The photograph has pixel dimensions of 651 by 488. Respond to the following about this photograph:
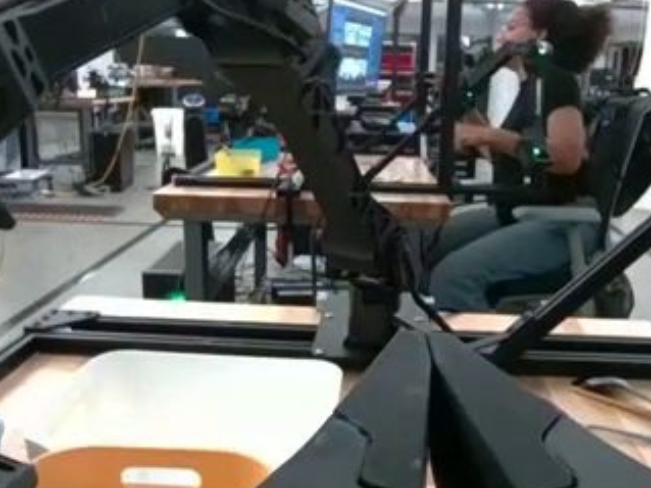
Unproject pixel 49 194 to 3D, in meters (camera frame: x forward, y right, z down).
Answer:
(5.381, -2.171, -0.387)

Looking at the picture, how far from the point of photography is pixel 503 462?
0.211ft

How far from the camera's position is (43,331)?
2.464 feet

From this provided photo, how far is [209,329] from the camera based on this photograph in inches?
30.61

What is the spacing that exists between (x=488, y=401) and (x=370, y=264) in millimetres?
578

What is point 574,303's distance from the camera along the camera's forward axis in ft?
2.238

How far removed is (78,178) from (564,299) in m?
5.362

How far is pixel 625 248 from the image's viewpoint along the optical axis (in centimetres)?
66.5

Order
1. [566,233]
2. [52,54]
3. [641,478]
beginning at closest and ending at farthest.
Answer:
[641,478] → [52,54] → [566,233]

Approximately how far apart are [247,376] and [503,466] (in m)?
0.440

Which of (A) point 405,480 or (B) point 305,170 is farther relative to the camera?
(B) point 305,170

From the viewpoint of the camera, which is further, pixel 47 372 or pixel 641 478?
pixel 47 372

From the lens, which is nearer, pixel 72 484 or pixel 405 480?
pixel 405 480

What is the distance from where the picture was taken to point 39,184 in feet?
17.593

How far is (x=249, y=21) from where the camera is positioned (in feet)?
1.535

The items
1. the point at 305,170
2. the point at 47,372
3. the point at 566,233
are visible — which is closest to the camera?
the point at 305,170

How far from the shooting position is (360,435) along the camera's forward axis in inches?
2.71

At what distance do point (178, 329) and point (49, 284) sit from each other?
2887 millimetres

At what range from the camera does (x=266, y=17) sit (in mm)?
475

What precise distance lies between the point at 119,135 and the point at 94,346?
15.949ft

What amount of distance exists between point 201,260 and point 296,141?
4.518ft

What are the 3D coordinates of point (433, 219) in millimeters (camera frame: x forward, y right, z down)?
(1680, 278, -62)

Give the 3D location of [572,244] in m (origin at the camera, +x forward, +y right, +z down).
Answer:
(1.641, 0.628, 0.000)
